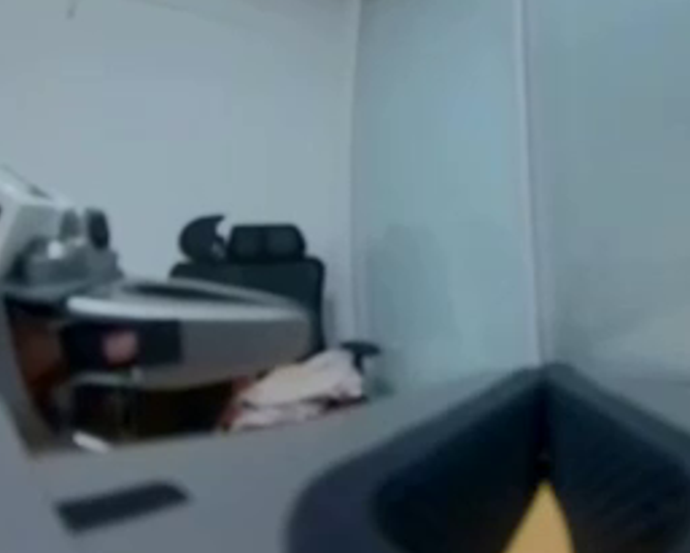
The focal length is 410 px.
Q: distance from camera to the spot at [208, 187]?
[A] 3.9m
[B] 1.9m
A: B
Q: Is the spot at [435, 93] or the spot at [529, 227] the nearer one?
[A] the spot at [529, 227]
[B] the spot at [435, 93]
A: A
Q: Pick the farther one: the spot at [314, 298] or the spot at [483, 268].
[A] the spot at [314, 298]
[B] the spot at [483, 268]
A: A
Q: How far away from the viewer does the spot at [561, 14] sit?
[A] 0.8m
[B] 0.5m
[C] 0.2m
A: A
